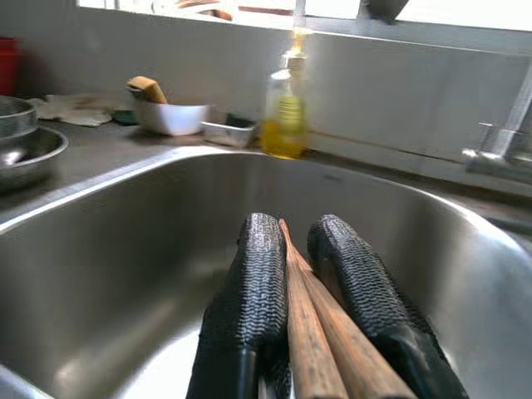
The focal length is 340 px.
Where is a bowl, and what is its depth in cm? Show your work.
Location: (169, 120)
Edge pixels: (135, 116), (202, 121)
Apparent size = sqrt((202 - 135)^2 + (121 - 116)^2) = 67 px
Actual size: about 10.7 cm
Depth = focal length * actual size / apparent size = 340 * 10.7 / 67 = 54.3 cm
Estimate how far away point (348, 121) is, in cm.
52.9
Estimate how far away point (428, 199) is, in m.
0.451
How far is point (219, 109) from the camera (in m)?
0.601
